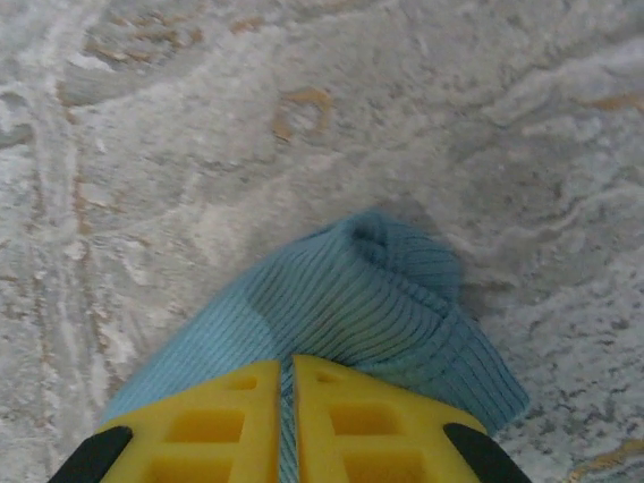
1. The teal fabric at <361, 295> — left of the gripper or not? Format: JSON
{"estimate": false}
